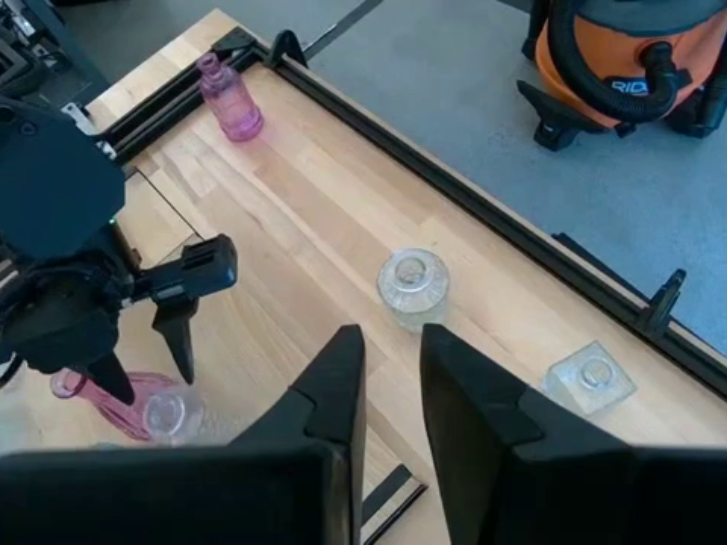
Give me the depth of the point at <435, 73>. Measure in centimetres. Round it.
The camera is 184 cm from the point at <435, 73>.
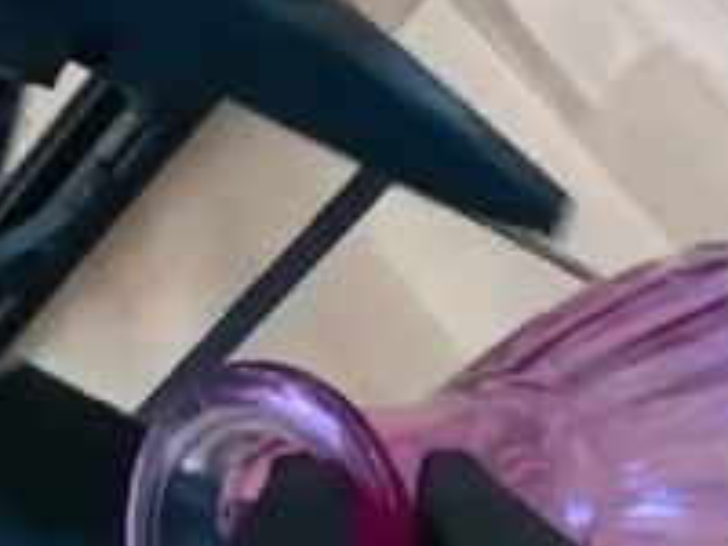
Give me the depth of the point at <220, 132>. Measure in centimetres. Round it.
The camera is 61 cm from the point at <220, 132>.
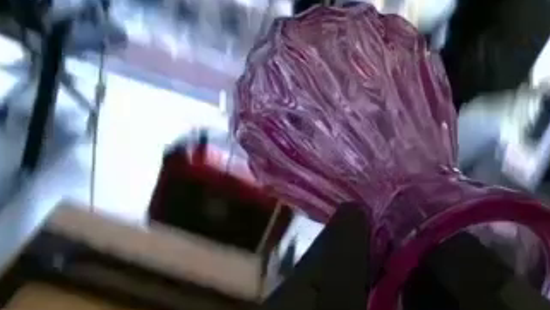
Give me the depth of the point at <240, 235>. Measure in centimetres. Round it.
The camera is 205 cm from the point at <240, 235>.
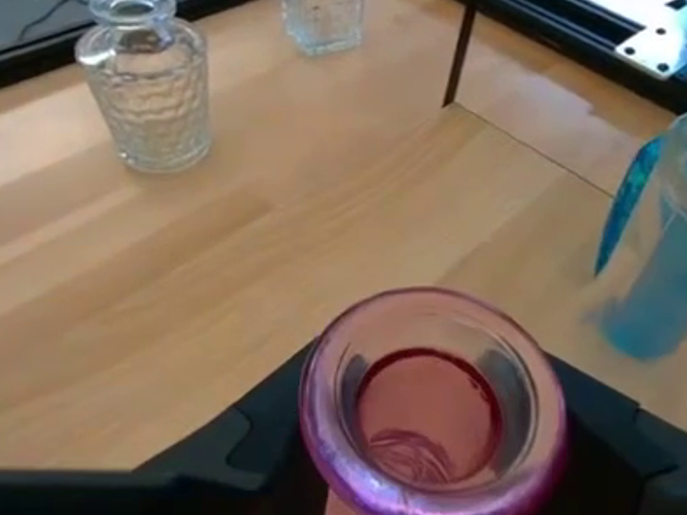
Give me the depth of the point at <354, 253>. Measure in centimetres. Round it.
The camera is 28 cm from the point at <354, 253>.
